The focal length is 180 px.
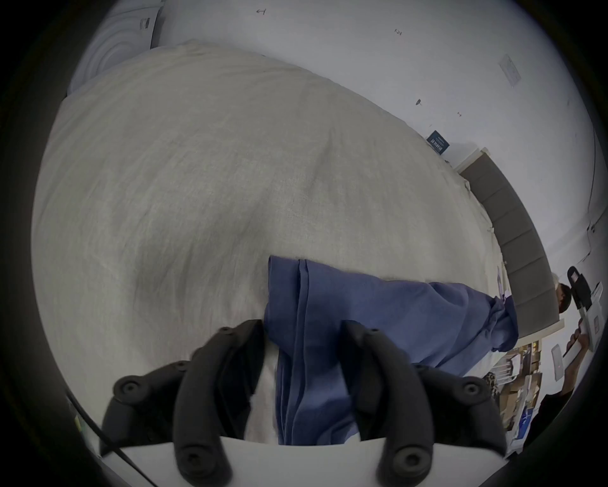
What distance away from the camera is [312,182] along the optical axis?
0.180 meters

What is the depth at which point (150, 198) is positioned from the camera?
0.104 meters

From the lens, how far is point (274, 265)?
12.5 centimetres

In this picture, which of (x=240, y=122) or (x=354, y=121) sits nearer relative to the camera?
(x=240, y=122)

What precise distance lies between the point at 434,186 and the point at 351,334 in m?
0.494

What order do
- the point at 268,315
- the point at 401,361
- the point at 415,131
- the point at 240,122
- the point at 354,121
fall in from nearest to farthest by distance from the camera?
the point at 401,361 → the point at 268,315 → the point at 240,122 → the point at 354,121 → the point at 415,131

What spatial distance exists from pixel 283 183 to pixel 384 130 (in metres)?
0.449

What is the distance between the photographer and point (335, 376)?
104 mm

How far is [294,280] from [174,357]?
0.098 metres

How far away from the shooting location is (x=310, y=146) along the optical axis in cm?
20.9

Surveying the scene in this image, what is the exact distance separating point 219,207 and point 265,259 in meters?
0.055

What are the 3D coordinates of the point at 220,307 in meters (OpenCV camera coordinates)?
(-0.052, 0.039, 0.100)

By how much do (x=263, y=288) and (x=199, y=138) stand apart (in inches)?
6.49

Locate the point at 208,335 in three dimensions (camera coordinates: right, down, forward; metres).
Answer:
(-0.058, 0.055, 0.090)

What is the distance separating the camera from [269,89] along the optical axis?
0.834ft

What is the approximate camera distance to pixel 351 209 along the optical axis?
0.187 meters

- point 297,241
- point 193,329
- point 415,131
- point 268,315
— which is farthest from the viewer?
point 415,131

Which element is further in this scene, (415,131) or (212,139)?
(415,131)

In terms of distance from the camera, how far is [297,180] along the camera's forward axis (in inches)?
6.78

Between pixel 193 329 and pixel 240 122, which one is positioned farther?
pixel 240 122

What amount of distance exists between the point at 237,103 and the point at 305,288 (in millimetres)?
266

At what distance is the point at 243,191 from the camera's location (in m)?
0.142

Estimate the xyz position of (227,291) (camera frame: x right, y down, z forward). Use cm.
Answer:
(-4.9, 3.0, 10.6)
